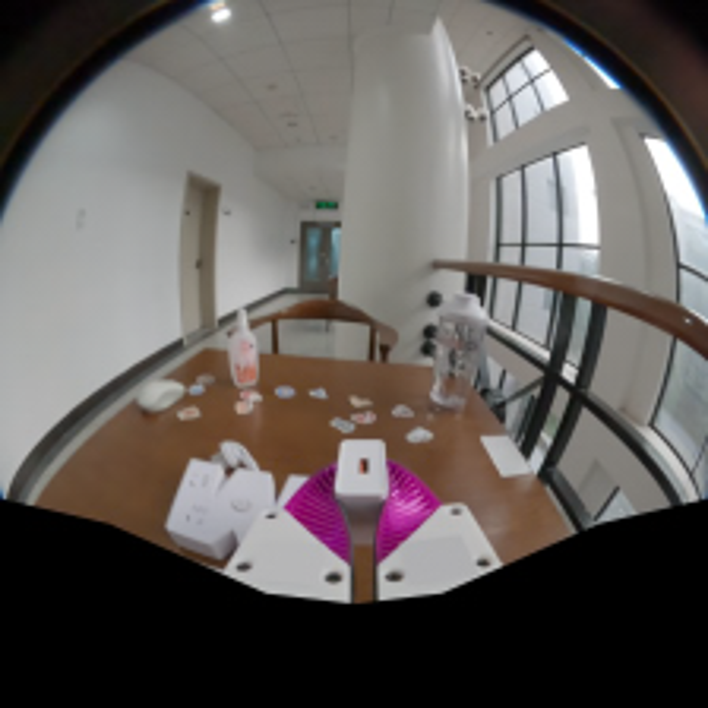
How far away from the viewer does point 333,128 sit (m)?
3.319 metres.

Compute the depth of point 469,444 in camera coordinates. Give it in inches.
15.3 inches.

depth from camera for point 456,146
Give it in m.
1.314 metres.

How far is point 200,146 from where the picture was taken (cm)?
227.4 centimetres.

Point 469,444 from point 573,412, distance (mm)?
252 millimetres.

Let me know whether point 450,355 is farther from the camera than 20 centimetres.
Yep.

